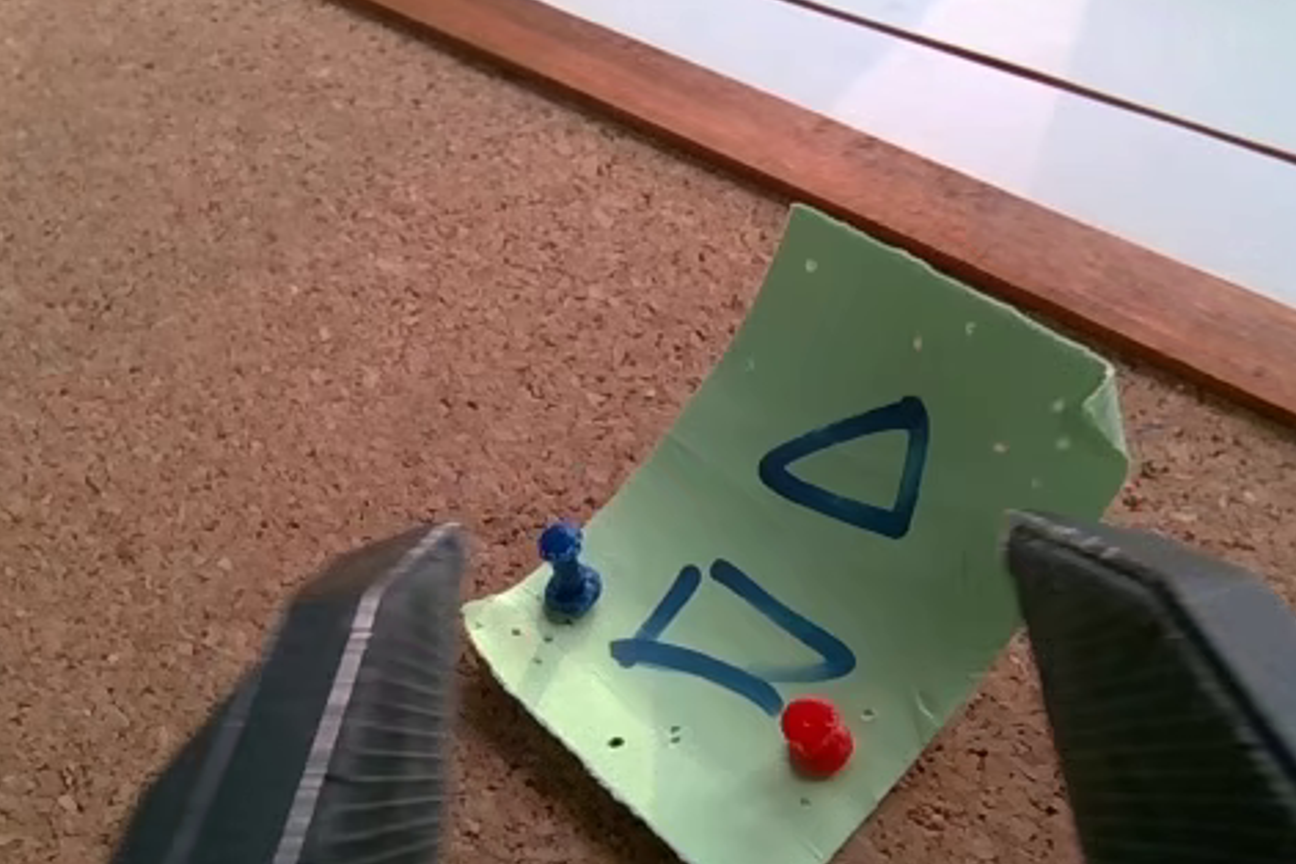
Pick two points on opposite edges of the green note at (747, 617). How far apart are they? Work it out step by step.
Real size: about 7.5 cm
Edge pixels: (609, 787), (1002, 305)
Size in the image = sqrt((1002 - 609)^2 + (787 - 305)^2) = 622 px
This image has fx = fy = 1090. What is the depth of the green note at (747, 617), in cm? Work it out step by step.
Distance from the camera = focal length * real size / size in the image = 1090 * 7.5 / 622 = 13.1 cm
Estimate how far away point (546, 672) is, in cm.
13.7
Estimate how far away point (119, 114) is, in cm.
21.7
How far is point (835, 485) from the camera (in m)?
0.141
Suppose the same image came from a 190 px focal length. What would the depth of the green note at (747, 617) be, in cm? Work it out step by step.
Distance from the camera = focal length * real size / size in the image = 190 * 7.5 / 622 = 2.3 cm
